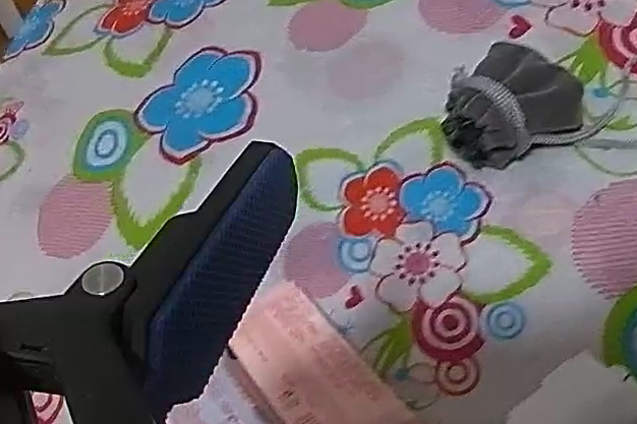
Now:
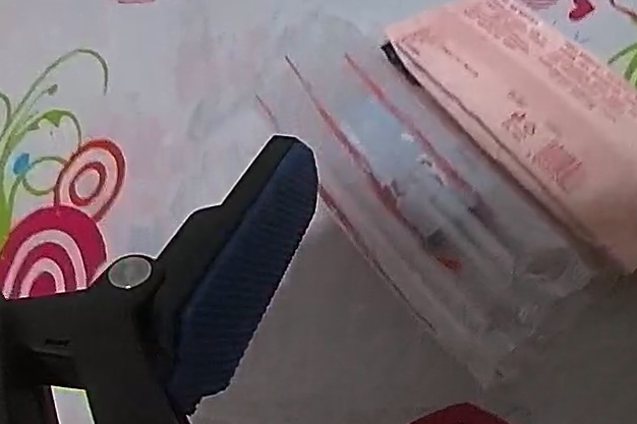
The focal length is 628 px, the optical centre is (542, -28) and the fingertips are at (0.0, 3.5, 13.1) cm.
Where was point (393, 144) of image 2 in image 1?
[212, 406]
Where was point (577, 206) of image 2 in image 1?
out of view
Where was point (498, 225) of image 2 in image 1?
out of view
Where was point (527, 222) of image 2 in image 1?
out of view
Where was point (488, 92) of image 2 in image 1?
[271, 374]
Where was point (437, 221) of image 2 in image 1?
out of view
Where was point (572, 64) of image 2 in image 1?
[333, 352]
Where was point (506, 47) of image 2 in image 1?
[290, 337]
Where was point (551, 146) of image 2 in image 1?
[306, 415]
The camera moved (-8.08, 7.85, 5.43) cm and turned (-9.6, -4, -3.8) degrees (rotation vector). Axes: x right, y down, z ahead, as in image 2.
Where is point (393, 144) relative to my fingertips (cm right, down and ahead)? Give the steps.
Match in image 1: (212, 406)
Lens distortion: too large to triangulate
Estimated depth: about 13.8 cm
Right of the camera: about -3.4 cm
Down from the camera: about 4.0 cm
From the fingertips = (right, down, depth) - fingertips = (-3.4, 4.0, 13.8) - (0.0, 3.5, 13.1) = (-3.4, 0.5, 0.7) cm
Between the fingers? maybe
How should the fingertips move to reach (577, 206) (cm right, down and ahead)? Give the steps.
Match in image 1: out of view, so can't triangulate
Estimated depth: about 13.1 cm
Right of the camera: about 0.8 cm
Down from the camera: about 5.2 cm
From the fingertips = (right, down, depth) - fingertips = (0.8, 5.2, 13.1) - (0.0, 3.5, 13.1) = (0.8, 1.7, 0.0) cm
Between the fingers? maybe
